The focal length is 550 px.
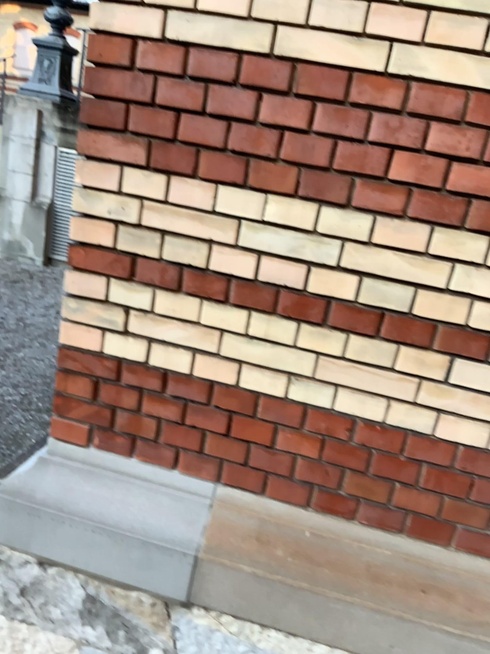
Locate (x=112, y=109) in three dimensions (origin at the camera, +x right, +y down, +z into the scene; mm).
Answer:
(-315, -501, 1307)

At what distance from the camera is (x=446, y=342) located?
1.28m

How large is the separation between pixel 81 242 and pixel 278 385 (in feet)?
2.05

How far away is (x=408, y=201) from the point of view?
1224 mm

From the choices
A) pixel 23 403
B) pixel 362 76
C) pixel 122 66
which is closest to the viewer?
pixel 362 76

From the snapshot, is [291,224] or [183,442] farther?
[183,442]

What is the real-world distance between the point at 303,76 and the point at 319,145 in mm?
150

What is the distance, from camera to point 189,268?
53.5 inches

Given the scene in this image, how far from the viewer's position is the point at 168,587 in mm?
1474

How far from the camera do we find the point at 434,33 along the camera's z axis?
1138 millimetres

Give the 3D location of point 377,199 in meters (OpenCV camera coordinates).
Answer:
(0.30, -0.27, 1.23)

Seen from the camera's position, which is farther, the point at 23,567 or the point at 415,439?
the point at 23,567

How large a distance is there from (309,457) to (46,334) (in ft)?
12.8

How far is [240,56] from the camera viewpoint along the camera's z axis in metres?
1.22

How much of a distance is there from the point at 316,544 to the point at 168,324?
69 cm

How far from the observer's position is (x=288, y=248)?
130 centimetres

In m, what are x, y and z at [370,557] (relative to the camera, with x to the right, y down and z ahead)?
(0.33, 0.61, 1.42)

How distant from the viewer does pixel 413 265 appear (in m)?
1.25

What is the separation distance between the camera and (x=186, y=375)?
1428 mm

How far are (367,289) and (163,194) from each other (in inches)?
21.3

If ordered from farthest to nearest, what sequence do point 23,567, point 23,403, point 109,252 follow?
point 23,403 > point 23,567 > point 109,252

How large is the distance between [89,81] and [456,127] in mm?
848

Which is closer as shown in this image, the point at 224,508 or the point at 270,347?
the point at 270,347
